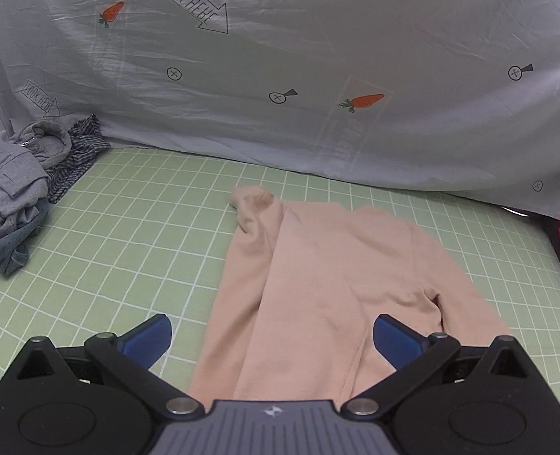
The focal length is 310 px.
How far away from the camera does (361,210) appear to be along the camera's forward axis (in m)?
0.484

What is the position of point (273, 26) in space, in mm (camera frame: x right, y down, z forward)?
(-8, -299, 382)

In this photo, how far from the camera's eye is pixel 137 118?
1.824 ft

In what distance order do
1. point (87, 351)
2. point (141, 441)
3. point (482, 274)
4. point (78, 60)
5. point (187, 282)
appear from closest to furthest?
point (141, 441)
point (87, 351)
point (187, 282)
point (482, 274)
point (78, 60)

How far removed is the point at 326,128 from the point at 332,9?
8.59 inches

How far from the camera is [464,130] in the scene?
1.436 feet

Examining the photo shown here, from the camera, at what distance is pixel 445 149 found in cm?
47.7

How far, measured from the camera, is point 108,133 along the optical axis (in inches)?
23.14

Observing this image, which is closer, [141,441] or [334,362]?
[141,441]

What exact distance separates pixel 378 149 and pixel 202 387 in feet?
1.540

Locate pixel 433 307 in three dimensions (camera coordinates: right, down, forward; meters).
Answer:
(0.191, 0.097, 0.337)

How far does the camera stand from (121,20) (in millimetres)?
402

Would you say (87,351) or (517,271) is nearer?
(87,351)

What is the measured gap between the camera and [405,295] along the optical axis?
0.363m

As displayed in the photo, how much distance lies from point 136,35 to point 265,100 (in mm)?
271

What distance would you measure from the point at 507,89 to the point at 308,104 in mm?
351

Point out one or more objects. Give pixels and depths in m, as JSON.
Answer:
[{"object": "white grid", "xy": [129, 233], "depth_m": 0.404}]

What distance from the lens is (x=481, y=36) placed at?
1.041ft
